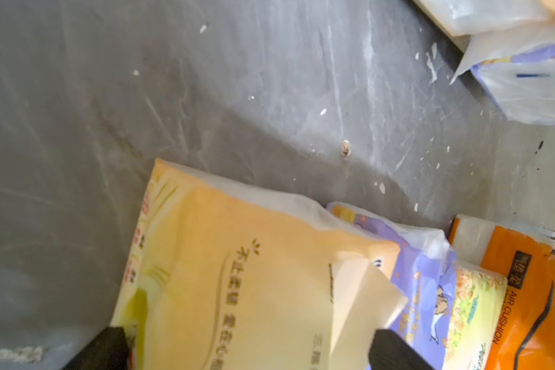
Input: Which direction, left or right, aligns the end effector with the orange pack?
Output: right
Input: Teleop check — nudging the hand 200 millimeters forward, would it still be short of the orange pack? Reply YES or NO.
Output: NO.
